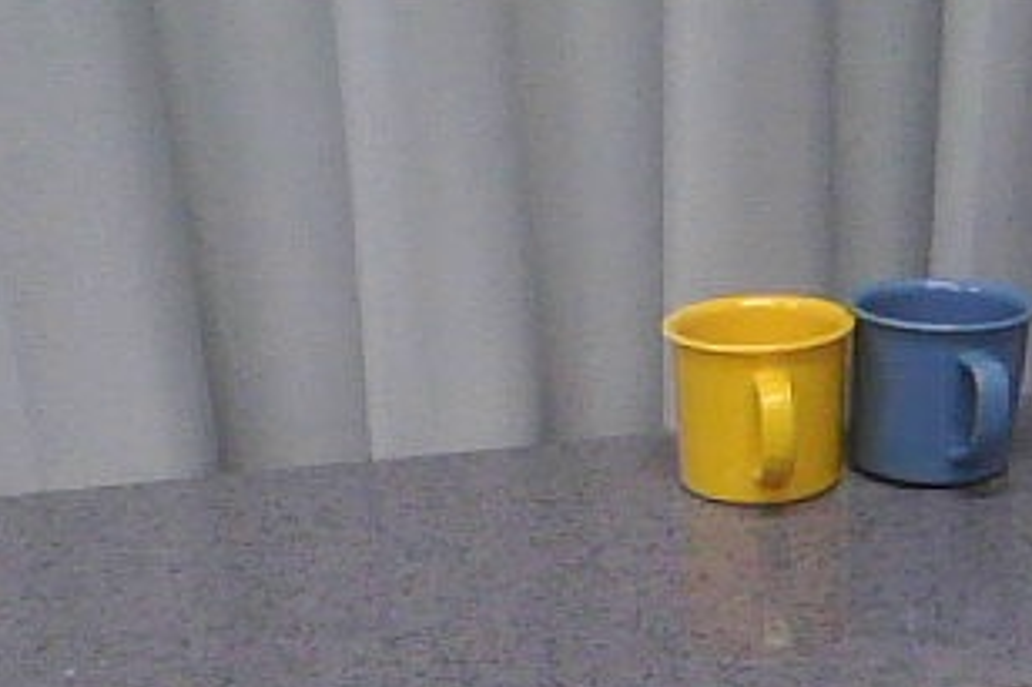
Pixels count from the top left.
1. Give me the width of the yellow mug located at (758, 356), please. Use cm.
~6.6 centimetres
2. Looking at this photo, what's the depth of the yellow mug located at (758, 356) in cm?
~62.6 centimetres
